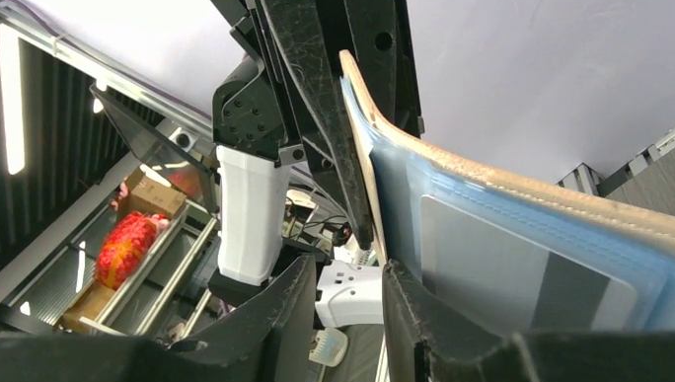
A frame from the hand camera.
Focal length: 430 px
Along the camera's optical axis, how much farther is the spot at pixel (631, 14) than the spot at pixel (287, 34)? About 33.2 centimetres
What is the depth value of the spot at pixel (367, 52)? About 17.7 centimetres
Estimate the camera's range to the spot at pixel (37, 233). About 384.0 centimetres
how far apart the spot at pixel (631, 14) and the spot at pixel (287, 34) About 52.5 centimetres
Measure the straight-line distance from the spot at pixel (585, 80) to the spot at pixel (83, 28). About 75.9 centimetres
distance from camera to the spot at pixel (253, 284)? About 45.1 centimetres
What's the camera's distance to the spot at pixel (585, 80)? About 57.2 centimetres
What's the camera's distance to the spot at pixel (83, 28)? About 70.2 centimetres
